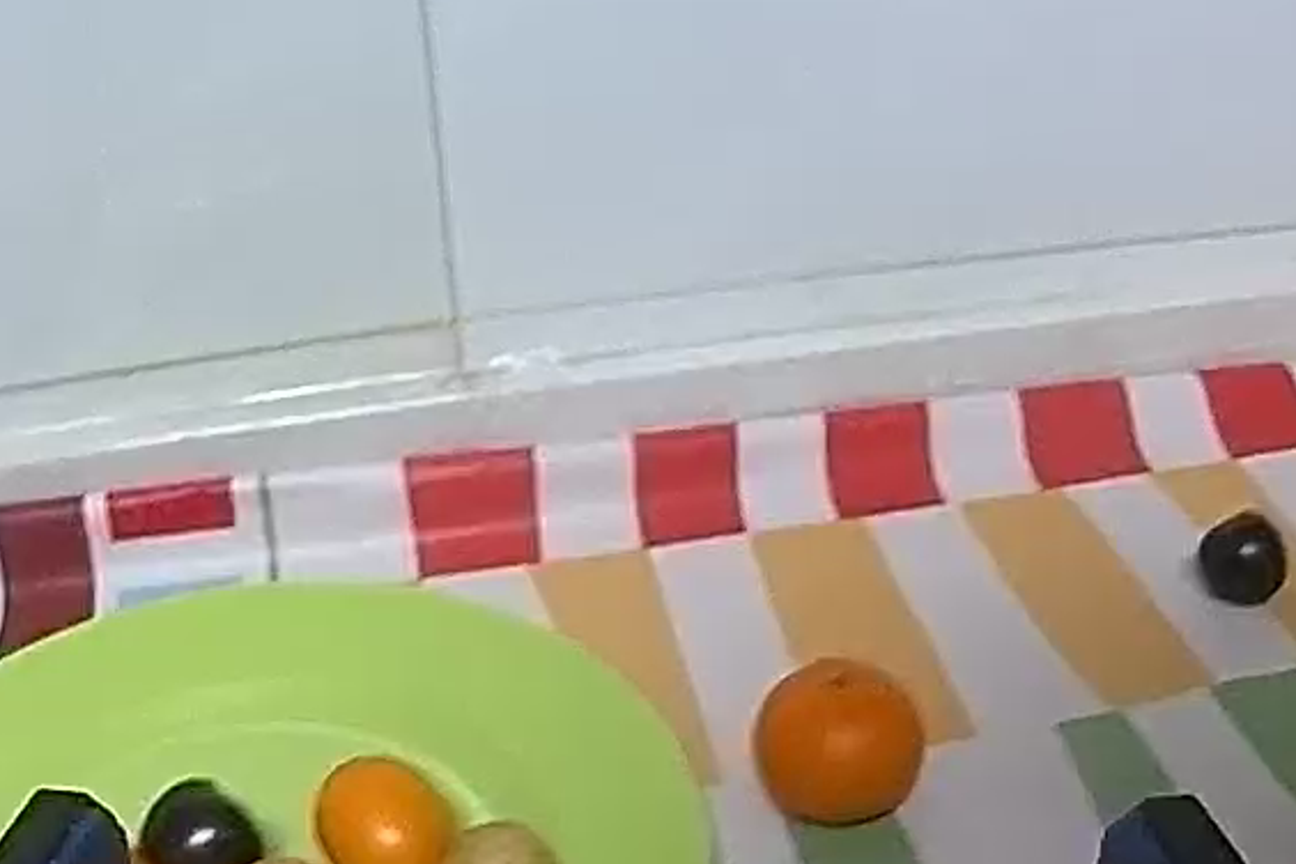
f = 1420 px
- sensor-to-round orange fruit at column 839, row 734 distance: 32 cm
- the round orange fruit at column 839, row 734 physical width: 4 cm
